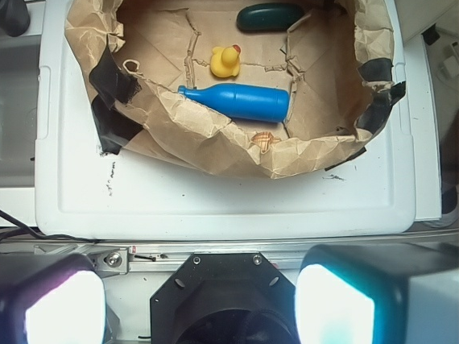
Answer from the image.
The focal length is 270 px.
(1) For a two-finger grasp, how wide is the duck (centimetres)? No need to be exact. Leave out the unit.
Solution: 3
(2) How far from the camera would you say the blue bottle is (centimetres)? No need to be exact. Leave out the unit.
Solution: 26
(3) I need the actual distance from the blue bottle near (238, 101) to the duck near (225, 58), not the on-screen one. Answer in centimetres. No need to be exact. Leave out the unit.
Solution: 5
